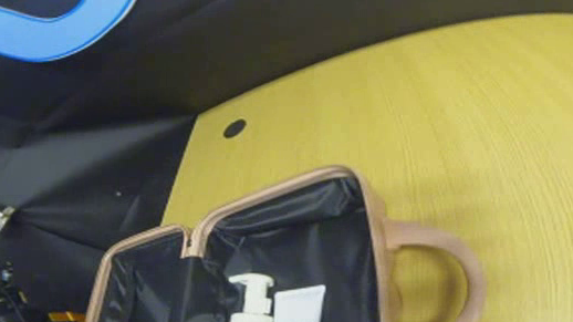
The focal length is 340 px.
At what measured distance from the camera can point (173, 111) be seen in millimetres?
667

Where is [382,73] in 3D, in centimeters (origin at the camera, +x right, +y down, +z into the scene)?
(16.1, -17.5, 50.6)

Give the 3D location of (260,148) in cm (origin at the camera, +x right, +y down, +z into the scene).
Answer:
(-4.0, -2.2, 54.0)

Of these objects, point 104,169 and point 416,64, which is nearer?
point 416,64

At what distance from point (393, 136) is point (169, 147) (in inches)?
18.99

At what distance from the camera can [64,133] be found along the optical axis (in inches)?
21.67

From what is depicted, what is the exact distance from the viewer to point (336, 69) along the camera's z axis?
0.573 metres

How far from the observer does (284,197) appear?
0.353 meters

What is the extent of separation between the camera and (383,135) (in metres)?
0.423

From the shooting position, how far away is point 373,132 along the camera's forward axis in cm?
43.6

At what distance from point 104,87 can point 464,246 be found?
625mm

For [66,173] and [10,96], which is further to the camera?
[66,173]

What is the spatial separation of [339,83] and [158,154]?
0.416 meters

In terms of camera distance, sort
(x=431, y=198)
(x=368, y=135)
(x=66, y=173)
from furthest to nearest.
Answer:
(x=66, y=173)
(x=368, y=135)
(x=431, y=198)

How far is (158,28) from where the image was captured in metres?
0.484

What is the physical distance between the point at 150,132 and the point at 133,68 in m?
0.173

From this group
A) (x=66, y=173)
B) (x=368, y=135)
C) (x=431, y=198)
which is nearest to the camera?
(x=431, y=198)

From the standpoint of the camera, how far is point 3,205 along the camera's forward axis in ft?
1.638

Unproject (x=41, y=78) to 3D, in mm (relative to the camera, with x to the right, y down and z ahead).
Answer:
(-410, -220, 470)

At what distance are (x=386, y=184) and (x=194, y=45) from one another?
409 mm

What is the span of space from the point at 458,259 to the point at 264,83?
0.520 m

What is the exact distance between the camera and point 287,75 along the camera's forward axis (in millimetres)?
638
